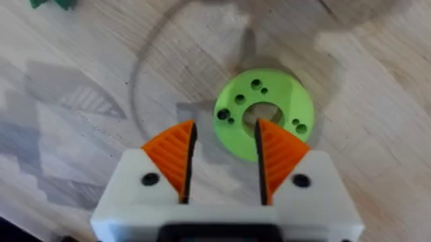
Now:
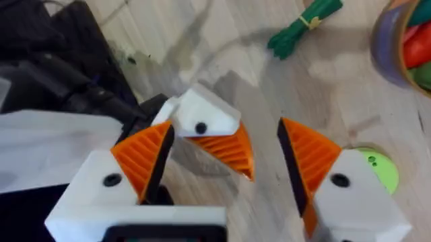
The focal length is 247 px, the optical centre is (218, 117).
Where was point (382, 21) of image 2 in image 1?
out of view
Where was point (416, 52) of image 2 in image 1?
out of view
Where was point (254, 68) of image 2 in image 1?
[52, 40]
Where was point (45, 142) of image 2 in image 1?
out of view
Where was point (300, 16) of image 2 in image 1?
out of view
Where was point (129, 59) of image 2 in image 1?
out of view
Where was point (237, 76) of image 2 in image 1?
[40, 62]
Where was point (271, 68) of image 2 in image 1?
[70, 27]
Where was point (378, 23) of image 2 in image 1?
out of view
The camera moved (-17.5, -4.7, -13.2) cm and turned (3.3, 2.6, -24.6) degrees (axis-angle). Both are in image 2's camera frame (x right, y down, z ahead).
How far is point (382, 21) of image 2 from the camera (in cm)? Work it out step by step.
Match in image 1: out of view, so can't triangulate
Depth ≈ 28.6 cm
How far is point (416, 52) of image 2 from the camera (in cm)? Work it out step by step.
Match in image 1: out of view, so can't triangulate
Depth ≈ 25.8 cm
